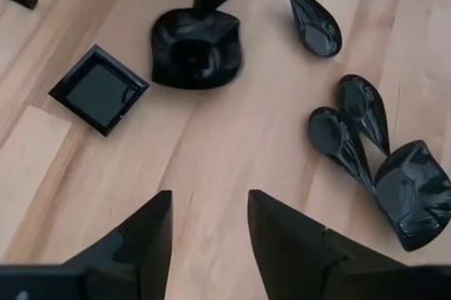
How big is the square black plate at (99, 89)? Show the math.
Actual size ≈ 6.1 cm
Edges: (72, 68), (127, 111)
Size in the image = √((127 - 72)² + (111 - 68)²) = 70 px
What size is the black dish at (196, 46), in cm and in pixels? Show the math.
Actual size ≈ 8.5 cm
Edges: (152, 48), (240, 48)
Size in the image = 240 - 152 = 88 px
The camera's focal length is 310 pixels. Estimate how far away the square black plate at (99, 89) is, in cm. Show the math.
Depth = focal length × actual size / size in the image = 310 × 6.1 / 70 = 27.0 cm
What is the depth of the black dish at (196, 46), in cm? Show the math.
Depth = focal length × actual size / size in the image = 310 × 8.5 / 88 = 29.9 cm
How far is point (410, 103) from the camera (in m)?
0.347
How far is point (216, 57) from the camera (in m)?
0.286
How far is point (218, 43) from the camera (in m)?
0.287
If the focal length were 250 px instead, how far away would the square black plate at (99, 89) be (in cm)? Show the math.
Depth = focal length × actual size / size in the image = 250 × 6.1 / 70 = 21.8 cm
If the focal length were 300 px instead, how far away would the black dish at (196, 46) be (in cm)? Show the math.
Depth = focal length × actual size / size in the image = 300 × 8.5 / 88 = 29.0 cm
